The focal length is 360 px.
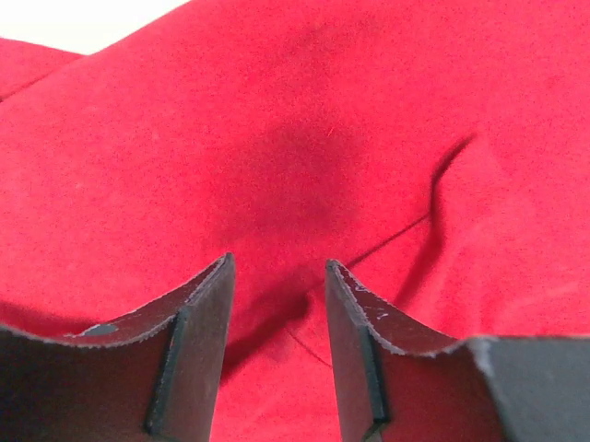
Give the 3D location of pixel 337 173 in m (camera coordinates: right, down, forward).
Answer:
(0.023, -0.026, 0.190)

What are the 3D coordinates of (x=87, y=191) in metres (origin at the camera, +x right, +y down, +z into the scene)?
(-0.098, -0.015, 0.170)

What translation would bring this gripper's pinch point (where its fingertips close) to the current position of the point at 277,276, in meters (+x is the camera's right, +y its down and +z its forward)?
(-0.003, 0.012, 0.051)

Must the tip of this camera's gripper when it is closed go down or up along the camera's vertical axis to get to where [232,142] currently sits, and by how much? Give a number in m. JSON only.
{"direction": "up", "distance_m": 0.057}

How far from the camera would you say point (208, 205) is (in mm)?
183

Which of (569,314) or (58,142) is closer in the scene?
(58,142)

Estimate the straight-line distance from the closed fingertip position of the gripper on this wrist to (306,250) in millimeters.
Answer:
51

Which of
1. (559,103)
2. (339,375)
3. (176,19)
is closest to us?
(339,375)

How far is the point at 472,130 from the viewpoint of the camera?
0.196 meters

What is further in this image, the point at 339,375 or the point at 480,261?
the point at 480,261

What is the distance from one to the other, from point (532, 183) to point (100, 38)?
0.239m

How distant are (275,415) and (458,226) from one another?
0.535ft

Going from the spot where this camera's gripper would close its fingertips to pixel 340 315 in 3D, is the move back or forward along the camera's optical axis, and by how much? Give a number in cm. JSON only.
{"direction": "back", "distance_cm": 4.6}

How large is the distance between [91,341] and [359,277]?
166 millimetres

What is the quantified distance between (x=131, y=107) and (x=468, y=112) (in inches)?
6.73

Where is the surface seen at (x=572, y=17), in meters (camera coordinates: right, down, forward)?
(0.147, -0.109, 0.188)

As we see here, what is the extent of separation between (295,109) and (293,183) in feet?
0.121

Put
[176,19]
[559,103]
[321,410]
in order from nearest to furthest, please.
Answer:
[176,19], [559,103], [321,410]

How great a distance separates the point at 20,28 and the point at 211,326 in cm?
14.8

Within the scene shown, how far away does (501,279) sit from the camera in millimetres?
228

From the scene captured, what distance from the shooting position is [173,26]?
157 millimetres

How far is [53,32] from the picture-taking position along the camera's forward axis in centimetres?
15.0

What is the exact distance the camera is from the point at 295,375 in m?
0.221

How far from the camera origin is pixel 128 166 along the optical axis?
170 millimetres

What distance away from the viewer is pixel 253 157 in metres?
0.180

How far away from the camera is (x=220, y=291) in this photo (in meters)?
0.120

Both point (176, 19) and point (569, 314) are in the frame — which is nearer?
point (176, 19)
